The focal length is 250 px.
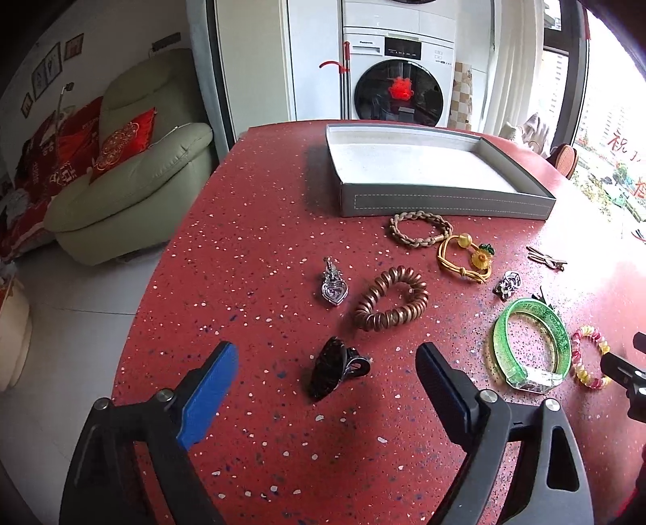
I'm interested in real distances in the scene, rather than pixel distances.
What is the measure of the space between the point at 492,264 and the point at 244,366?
0.721 feet

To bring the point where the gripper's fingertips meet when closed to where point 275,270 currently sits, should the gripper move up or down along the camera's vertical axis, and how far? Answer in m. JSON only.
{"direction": "up", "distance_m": 0.039}

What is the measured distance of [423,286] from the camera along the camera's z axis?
0.165 meters

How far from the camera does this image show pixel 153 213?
2.643 feet

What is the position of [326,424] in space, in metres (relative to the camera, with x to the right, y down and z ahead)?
(0.000, 0.082, 0.121)

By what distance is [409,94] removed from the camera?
3.319 feet

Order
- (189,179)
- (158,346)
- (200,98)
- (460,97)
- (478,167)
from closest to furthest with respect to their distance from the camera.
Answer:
(158,346)
(478,167)
(189,179)
(200,98)
(460,97)

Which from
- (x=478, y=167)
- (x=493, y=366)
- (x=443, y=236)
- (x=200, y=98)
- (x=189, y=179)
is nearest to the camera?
(x=493, y=366)

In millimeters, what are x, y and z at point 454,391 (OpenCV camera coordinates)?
(46, 41, 73)

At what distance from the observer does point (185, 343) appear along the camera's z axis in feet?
0.513

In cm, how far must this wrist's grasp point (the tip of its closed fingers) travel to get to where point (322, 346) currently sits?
2.4

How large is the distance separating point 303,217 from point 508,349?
0.690 feet

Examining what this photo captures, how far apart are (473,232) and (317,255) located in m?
0.160

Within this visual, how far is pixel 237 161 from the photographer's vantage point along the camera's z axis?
1.165 feet

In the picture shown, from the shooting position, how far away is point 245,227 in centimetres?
23.9

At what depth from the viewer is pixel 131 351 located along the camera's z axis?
0.148 metres

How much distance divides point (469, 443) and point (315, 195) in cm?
26.2

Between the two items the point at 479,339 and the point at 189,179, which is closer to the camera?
the point at 479,339

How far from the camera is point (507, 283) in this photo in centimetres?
16.8

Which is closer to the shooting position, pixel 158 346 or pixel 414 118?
pixel 158 346

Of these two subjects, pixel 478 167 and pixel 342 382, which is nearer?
pixel 342 382

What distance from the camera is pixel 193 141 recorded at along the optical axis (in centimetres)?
75.0

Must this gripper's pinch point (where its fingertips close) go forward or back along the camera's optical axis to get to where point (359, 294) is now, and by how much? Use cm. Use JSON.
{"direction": "forward", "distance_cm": 4.7}

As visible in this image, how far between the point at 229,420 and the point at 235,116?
1.142 m

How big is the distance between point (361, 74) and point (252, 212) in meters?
1.202

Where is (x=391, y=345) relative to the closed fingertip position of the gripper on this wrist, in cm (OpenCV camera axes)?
(4.2, 0.9, 2.0)

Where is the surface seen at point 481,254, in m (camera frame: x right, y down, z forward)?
(0.135, -0.019, 0.185)
